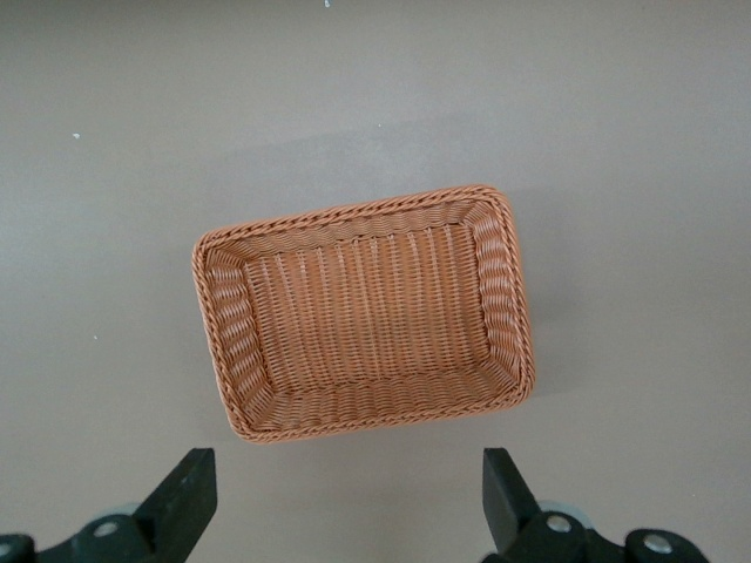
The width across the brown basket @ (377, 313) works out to 0.241 metres.
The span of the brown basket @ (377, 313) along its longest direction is 0.339 metres.
